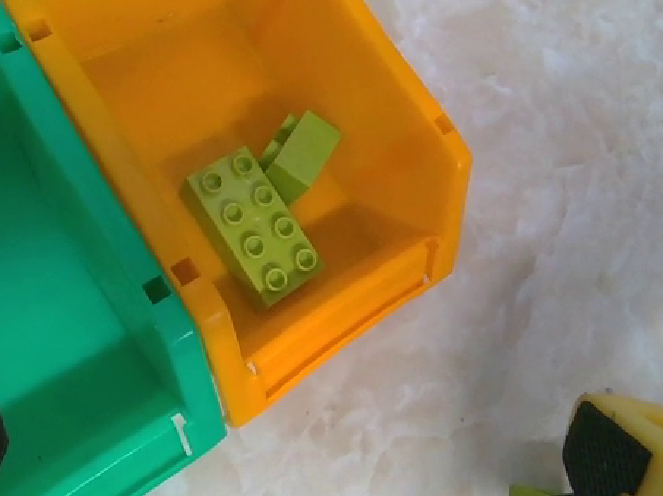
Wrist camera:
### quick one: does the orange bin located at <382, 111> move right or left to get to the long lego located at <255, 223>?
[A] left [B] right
[A] left

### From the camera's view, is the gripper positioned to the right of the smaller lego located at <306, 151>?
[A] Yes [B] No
[B] No

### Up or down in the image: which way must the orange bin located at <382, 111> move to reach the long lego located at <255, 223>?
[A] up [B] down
[B] down

